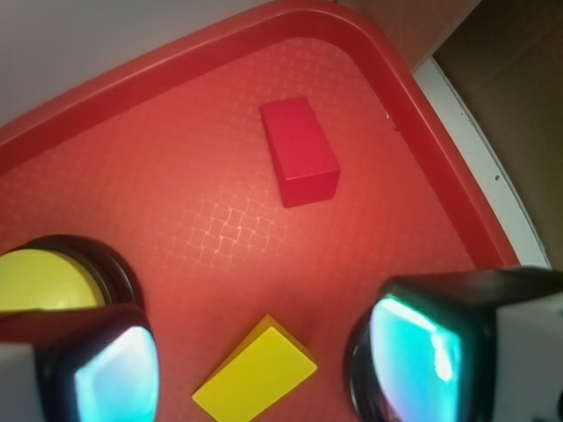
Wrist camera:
Question: Along the viewing direction, how far away is the spot at column 109, row 244 (meters)?
Answer: ~0.156 meters.

Question: Tell me the distance from the viewpoint to the spot at column 98, row 86. (in meters)
Answer: ~0.158 meters.

Question: Would you say the spot at column 467, row 109 sits under 0.3 meters away from the camera? Answer yes or no.
Answer: Yes.

Question: Out of the spot at column 118, row 136 and the spot at column 90, row 249, which one is the farther away?
Answer: The spot at column 118, row 136.

Question: How far does the spot at column 467, row 109 sit from the spot at column 353, row 147 (meters)?
Answer: ~0.088 meters.

Question: What's the straight distance from the spot at column 257, row 325 over to the spot at column 90, row 249 (meters)?
Answer: ~0.096 meters.

Question: How far from the camera would you say the spot at column 353, row 147 is (meters)?
Answer: ~0.181 meters.

